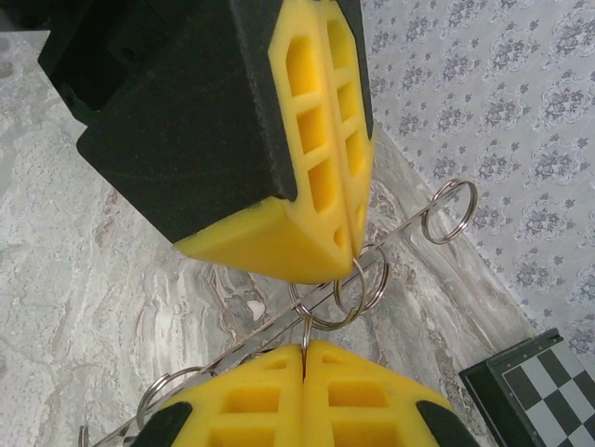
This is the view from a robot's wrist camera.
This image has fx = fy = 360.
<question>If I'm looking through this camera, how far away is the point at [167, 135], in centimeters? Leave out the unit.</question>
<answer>6.8</answer>
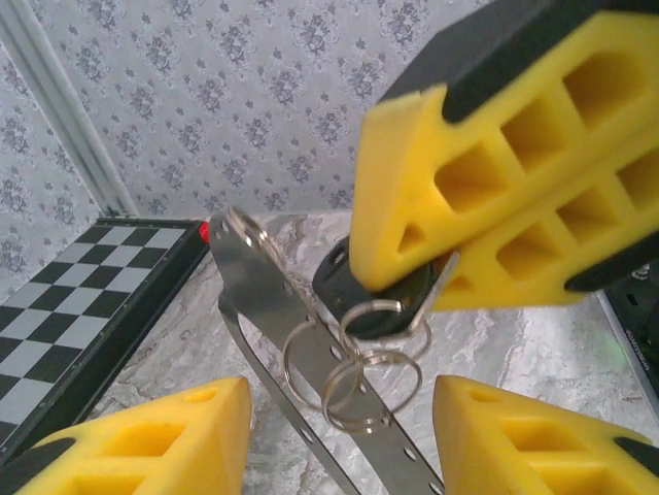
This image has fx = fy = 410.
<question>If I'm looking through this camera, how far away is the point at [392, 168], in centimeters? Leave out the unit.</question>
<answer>7.1</answer>
